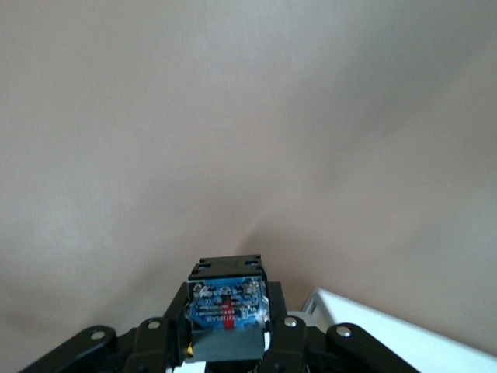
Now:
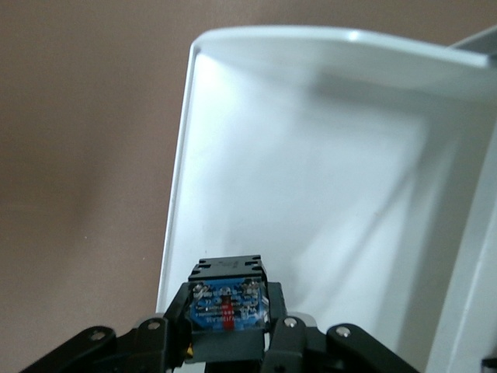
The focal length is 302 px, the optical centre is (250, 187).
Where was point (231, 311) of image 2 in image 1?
moved
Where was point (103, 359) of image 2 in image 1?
on the gripper
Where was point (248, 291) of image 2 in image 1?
moved
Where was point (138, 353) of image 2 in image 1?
on the gripper
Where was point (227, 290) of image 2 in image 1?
moved
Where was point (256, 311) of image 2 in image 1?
moved
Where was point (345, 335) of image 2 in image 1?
on the gripper
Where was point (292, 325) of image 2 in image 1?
on the gripper
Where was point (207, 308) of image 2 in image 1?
moved
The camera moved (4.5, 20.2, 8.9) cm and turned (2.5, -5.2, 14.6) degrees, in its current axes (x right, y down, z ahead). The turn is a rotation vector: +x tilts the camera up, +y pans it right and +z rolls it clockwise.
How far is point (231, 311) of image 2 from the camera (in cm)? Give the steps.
In image 1: it moved, so can't triangulate
Estimated depth ≈ 13.0 cm
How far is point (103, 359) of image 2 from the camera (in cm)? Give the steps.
In image 1: it moves with the camera, so can't triangulate
Estimated depth ≈ 10.3 cm
